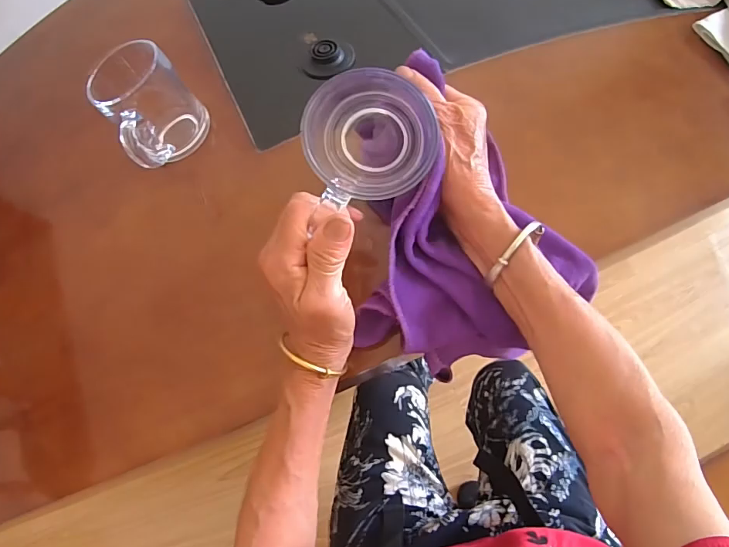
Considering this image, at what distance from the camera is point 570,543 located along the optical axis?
0.342 meters

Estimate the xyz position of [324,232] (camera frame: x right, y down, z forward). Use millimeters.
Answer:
(-23, -24, 278)

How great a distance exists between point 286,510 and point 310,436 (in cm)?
5.8

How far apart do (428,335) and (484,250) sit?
7.3cm

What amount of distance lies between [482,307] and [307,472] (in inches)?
6.93

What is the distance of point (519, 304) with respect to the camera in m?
0.319

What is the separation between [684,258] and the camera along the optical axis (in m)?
1.005

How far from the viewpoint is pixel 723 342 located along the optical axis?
2.963ft

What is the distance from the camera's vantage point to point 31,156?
53.7cm

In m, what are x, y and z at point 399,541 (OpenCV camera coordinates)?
(0.042, 0.279, 0.447)

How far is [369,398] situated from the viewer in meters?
0.604

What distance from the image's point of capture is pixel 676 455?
0.229 metres

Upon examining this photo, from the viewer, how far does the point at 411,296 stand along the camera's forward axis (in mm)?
343

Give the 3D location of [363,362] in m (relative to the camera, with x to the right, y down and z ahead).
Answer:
(0.000, 0.073, 0.387)

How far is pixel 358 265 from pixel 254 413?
0.563ft

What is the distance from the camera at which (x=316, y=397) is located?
0.319 m
